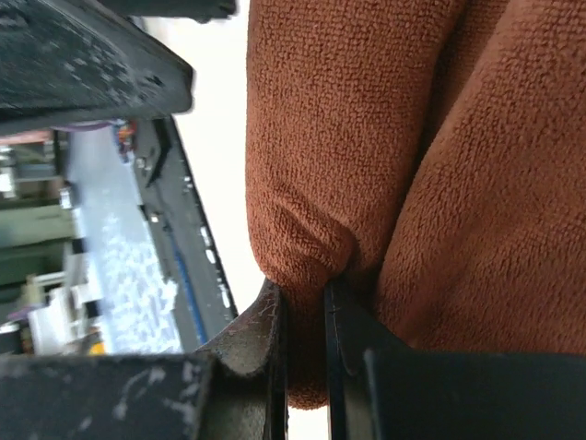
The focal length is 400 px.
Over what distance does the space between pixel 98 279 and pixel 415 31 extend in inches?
27.36

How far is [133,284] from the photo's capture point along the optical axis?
1.624 ft

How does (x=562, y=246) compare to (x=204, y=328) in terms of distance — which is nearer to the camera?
(x=562, y=246)

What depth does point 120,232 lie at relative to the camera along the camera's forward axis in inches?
20.10

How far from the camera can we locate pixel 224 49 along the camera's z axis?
0.784 ft

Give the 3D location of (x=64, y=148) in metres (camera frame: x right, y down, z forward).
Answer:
(-0.414, -0.131, 0.755)

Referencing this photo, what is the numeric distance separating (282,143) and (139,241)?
0.370 m

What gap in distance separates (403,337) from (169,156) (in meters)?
0.274

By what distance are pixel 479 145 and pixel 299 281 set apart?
0.061 metres

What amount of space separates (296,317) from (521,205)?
0.201ft

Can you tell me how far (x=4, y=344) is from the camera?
3.064 ft

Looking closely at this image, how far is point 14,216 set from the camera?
411.0 cm

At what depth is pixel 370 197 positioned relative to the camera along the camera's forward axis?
0.352 ft

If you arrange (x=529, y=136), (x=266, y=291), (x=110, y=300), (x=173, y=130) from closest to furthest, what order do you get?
(x=529, y=136)
(x=266, y=291)
(x=173, y=130)
(x=110, y=300)

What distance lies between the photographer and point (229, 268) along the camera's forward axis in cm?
27.6

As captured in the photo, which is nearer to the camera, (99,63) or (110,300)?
(99,63)

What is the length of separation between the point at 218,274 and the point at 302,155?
0.199 metres

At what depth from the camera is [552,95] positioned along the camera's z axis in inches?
3.21

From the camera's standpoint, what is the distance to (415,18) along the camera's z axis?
0.304 ft

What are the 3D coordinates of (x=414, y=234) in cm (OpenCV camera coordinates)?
(3.3, 0.4, 10.5)

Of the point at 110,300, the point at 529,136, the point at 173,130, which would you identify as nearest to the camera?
the point at 529,136

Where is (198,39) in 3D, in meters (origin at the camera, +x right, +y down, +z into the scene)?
(-0.061, -0.118, 0.265)
